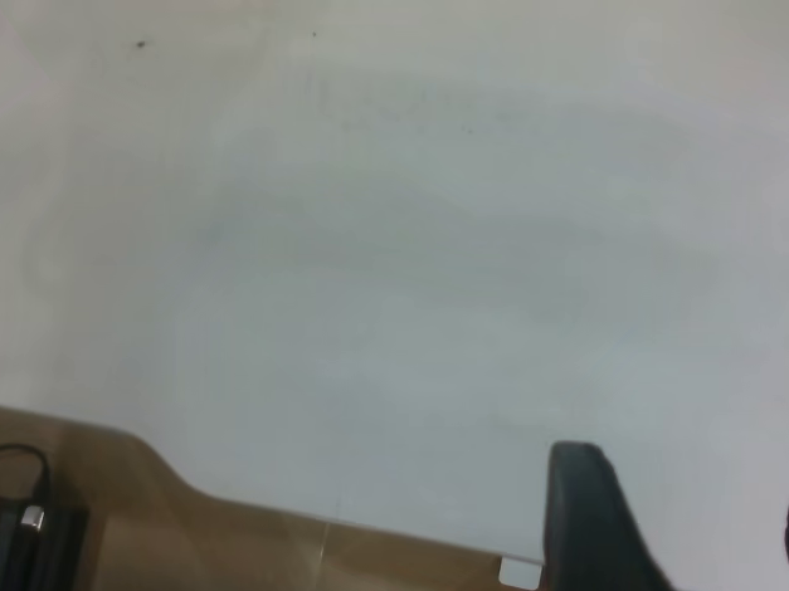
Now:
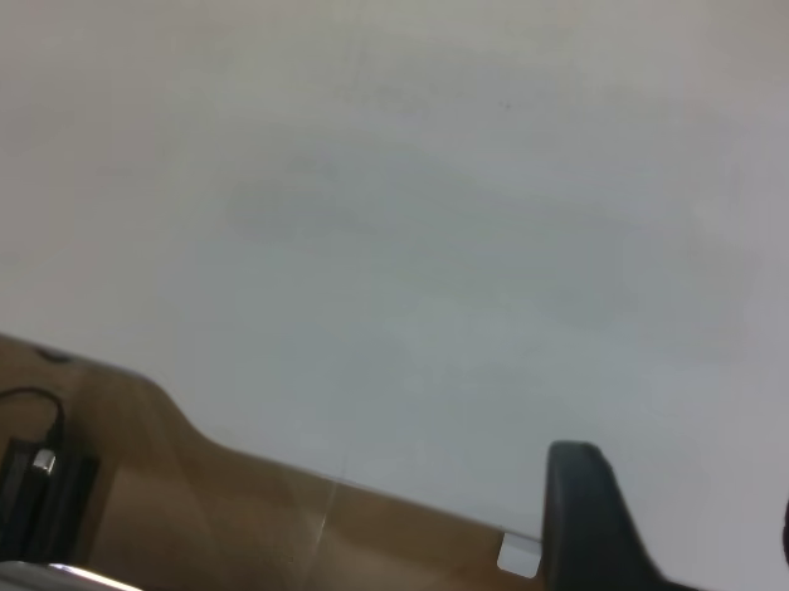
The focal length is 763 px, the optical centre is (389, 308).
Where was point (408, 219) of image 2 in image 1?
[381, 253]
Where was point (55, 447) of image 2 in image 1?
[43, 502]
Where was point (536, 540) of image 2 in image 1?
[535, 559]
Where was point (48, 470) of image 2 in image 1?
[37, 527]
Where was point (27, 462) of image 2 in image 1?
[15, 520]
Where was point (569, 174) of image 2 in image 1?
[535, 195]
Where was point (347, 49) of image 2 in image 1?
[307, 90]
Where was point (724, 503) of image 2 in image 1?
[715, 508]
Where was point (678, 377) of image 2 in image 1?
[659, 387]
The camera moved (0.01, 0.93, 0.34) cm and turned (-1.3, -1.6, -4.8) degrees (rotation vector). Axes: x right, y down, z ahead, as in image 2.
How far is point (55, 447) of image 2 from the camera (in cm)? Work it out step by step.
In image 1: (43, 502)
Lens distortion: small
With the camera's turn undone = (43, 502) rotated by (1.3, 1.6, 4.8) degrees = (56, 453)
Disparity in y = 453 - 447 = 6 px, too small to triangulate
Depth by eye ~ 121.9 cm
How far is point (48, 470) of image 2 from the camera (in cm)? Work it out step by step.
In image 1: (37, 527)
Lens distortion: small
With the camera's turn undone = (37, 527) rotated by (1.3, 1.6, 4.8) degrees = (48, 477)
Disparity in y = 477 - 470 = 7 px, too small to triangulate
Depth by eye ~ 118.9 cm
